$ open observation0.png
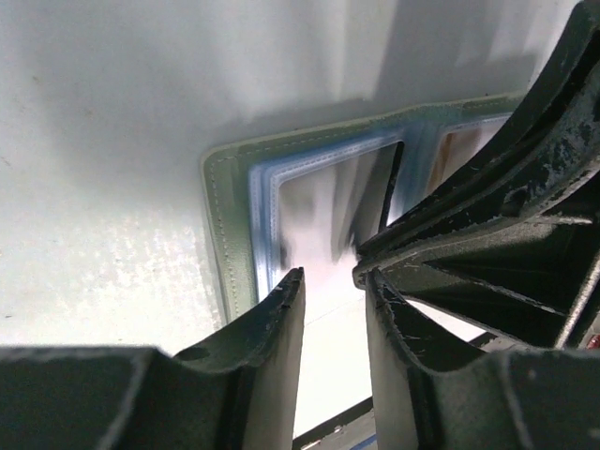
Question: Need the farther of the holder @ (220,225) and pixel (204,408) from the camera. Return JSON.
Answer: {"value": "holder @ (220,225)"}

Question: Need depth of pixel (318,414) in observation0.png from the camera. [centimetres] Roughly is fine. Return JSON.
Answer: {"value_cm": 28}

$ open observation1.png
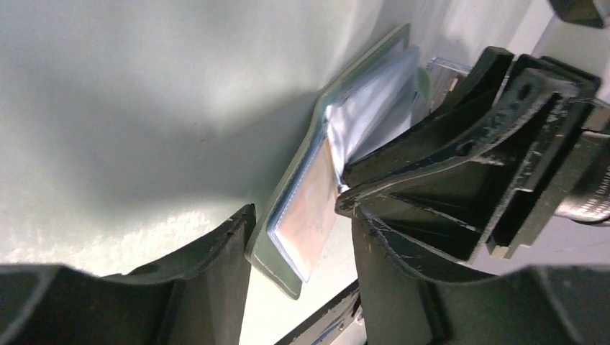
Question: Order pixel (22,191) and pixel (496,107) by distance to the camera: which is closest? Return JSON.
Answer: {"value": "pixel (22,191)"}

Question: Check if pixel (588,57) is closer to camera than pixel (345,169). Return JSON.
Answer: {"value": true}

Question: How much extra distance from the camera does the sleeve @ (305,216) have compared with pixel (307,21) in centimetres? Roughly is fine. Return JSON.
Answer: {"value_cm": 6}

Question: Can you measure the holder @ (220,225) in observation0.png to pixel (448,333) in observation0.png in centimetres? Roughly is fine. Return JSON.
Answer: {"value_cm": 8}

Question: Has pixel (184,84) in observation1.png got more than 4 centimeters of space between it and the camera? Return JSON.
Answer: {"value": true}

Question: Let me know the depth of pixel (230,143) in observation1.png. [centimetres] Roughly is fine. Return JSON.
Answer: {"value_cm": 13}

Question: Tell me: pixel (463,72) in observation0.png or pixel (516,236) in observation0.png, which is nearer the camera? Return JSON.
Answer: {"value": "pixel (516,236) in observation0.png"}

